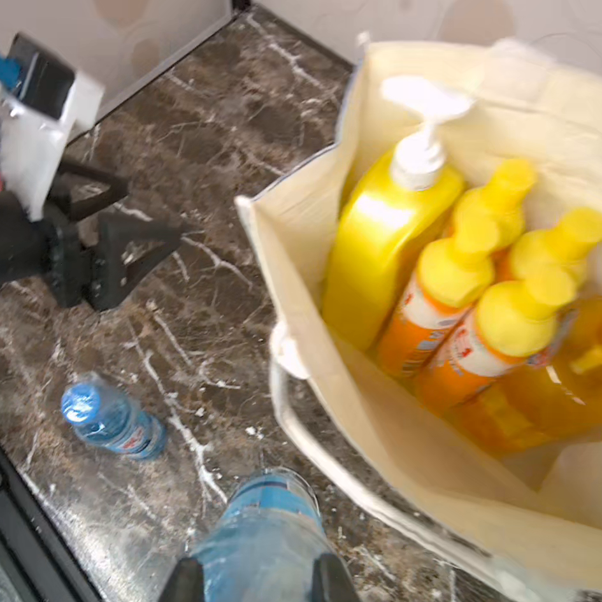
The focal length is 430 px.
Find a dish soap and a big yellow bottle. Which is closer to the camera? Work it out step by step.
Dish soap: pixel (509, 327), depth: about 30.2 cm
Big yellow bottle: pixel (394, 213), depth: about 33.4 cm
Depths: 30.2 < 33.4
Answer: dish soap
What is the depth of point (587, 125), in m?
0.284
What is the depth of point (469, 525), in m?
0.229
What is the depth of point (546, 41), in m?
0.504
